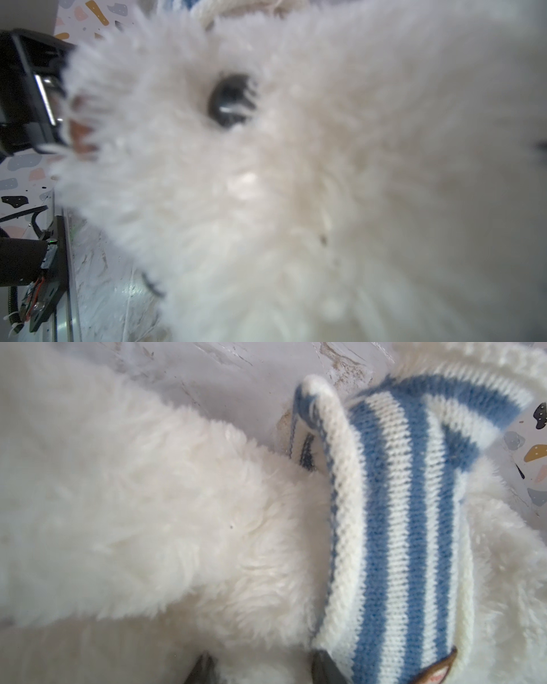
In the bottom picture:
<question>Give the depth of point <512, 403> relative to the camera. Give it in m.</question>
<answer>approx. 0.090 m</answer>
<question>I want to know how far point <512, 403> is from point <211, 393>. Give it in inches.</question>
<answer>approx. 6.3 in</answer>
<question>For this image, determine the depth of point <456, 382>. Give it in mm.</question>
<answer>approx. 91 mm</answer>
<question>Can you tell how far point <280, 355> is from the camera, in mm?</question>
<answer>approx. 232 mm</answer>
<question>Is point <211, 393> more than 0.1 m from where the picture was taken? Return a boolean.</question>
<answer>true</answer>
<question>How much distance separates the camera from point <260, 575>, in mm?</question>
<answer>approx. 95 mm</answer>
